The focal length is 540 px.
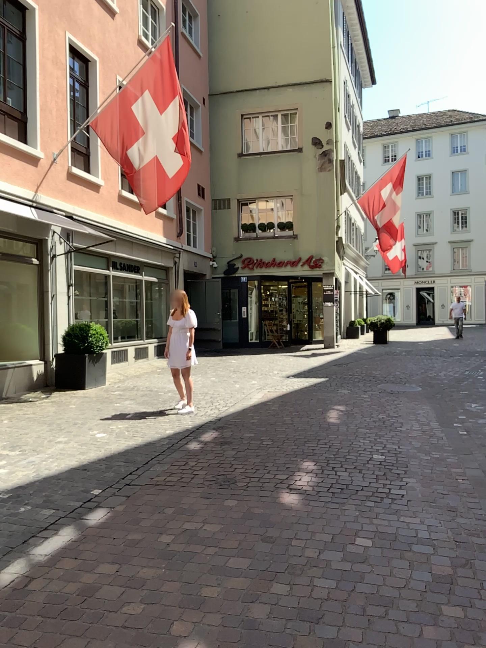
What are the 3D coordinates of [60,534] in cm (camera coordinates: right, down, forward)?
(-115, 133, 340)

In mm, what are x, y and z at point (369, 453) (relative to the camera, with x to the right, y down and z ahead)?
(1135, 1185, 4906)

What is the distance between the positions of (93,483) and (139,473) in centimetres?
39

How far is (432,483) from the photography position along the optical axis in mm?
4207

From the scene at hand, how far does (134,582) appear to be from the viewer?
276 cm

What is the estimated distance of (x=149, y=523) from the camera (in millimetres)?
3518

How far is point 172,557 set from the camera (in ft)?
9.94

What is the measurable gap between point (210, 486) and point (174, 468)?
60 centimetres

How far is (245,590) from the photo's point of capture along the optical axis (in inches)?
105

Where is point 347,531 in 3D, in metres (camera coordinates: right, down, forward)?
(0.63, 1.28, 3.32)

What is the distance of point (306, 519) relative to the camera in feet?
11.5

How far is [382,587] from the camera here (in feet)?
8.79

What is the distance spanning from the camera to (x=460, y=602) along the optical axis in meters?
2.56

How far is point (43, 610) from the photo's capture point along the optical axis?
8.23ft
